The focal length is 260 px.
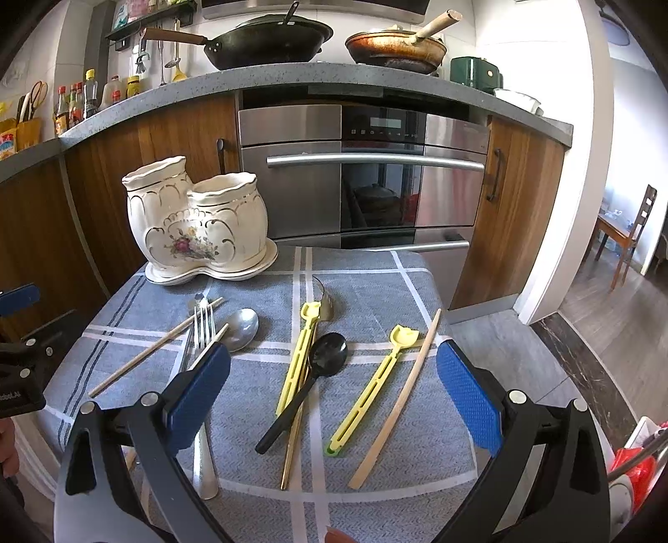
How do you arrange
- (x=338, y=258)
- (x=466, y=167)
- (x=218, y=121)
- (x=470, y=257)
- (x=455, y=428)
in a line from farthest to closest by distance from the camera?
(x=470, y=257)
(x=466, y=167)
(x=218, y=121)
(x=338, y=258)
(x=455, y=428)

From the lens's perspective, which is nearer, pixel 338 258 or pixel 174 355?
pixel 174 355

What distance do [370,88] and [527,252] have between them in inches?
31.02

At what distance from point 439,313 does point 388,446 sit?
0.487 feet

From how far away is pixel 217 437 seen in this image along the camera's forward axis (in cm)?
14.6

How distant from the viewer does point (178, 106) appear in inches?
13.76

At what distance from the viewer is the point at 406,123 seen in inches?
18.17

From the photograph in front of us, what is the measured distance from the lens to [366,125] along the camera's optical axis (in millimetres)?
454

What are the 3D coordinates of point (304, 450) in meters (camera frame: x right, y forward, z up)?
(-0.018, 0.144, -0.120)

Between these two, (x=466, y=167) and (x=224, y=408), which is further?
(x=466, y=167)

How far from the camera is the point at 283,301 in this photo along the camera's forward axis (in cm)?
27.2

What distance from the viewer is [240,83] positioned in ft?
1.110

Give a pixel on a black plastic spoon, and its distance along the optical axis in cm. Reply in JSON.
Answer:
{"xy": [311, 384], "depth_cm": 18.1}

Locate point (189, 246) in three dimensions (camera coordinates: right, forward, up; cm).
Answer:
(-15.8, 25.6, 3.1)

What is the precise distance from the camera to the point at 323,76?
14.16 inches

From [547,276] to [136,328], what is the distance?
3.905 feet

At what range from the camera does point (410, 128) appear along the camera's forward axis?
47.0cm

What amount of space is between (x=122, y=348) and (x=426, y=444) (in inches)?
11.84
